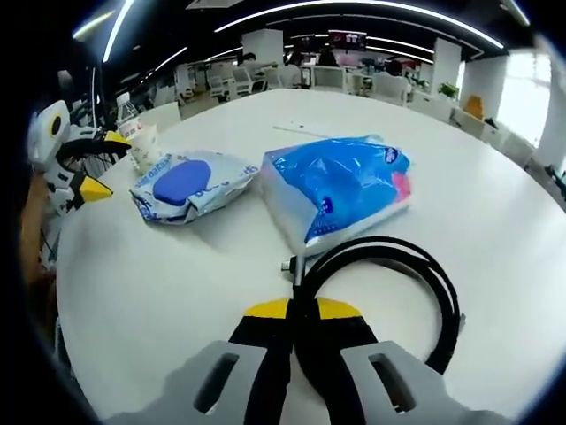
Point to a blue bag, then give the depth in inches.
(340,195), 5 inches

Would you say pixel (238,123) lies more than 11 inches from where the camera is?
Yes.

